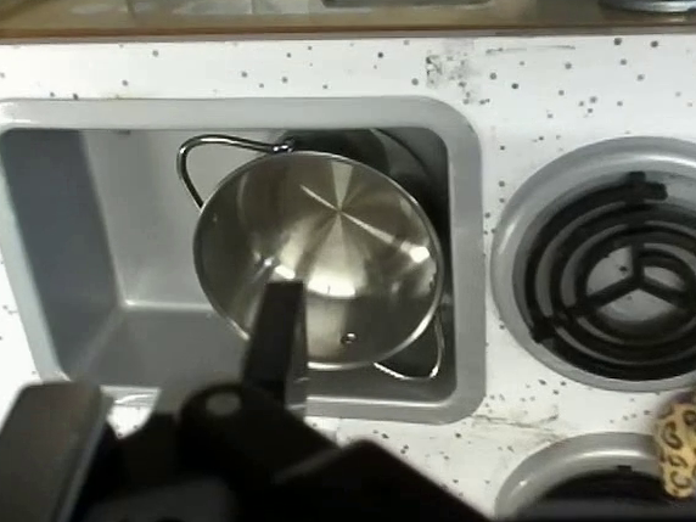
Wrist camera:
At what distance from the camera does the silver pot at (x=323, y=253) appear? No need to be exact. 45 centimeters
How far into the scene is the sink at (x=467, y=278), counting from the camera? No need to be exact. 43 centimeters
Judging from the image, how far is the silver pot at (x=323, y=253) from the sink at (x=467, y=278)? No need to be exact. 7 centimeters
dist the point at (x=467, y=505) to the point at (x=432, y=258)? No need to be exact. 34 centimeters
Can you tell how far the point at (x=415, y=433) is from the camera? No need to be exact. 11 centimeters
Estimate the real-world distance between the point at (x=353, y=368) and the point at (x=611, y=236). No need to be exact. 16 centimeters
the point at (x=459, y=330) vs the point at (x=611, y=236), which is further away the point at (x=459, y=330)
